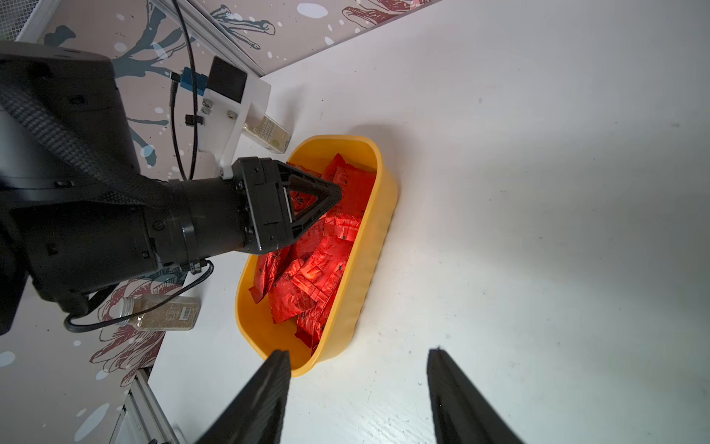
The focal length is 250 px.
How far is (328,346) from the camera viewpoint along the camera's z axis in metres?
0.23

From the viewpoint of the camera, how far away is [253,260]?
32.7 cm

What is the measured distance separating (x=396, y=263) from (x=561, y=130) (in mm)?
192

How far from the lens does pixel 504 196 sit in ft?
0.77

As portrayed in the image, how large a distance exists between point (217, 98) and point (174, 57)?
485 millimetres

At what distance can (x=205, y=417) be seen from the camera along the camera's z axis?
0.38 m

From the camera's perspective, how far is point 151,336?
0.57 m

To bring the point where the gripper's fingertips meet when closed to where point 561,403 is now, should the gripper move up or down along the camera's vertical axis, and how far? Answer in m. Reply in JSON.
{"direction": "down", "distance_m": 0.071}

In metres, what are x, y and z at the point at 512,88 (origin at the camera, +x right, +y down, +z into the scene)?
(0.165, -0.129, 0.262)

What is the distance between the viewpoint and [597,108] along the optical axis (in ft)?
0.71

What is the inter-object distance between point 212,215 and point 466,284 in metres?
0.22

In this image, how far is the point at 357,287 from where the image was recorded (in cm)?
25.6

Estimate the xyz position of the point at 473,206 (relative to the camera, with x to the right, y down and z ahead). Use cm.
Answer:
(11.7, -1.2, 24.8)

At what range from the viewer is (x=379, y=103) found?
1.205 ft

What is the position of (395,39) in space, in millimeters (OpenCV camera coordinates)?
(63, -262, 387)

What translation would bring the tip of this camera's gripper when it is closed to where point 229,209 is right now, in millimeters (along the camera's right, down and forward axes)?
(-91, -57, 84)

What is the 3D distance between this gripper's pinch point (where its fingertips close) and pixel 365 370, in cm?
19.5

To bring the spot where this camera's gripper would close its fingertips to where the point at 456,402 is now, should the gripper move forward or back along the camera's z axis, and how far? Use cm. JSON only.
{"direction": "back", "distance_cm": 2.6}

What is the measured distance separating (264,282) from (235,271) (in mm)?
195

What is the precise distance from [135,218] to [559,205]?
1.003ft

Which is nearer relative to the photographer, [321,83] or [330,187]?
[330,187]

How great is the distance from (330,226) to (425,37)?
0.956 feet

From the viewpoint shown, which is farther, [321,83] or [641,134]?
[321,83]

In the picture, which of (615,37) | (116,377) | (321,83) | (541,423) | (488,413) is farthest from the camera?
(116,377)

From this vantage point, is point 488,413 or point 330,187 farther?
point 330,187

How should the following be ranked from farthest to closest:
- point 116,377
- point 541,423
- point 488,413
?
point 116,377 > point 541,423 > point 488,413

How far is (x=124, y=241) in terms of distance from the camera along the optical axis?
5.46 inches
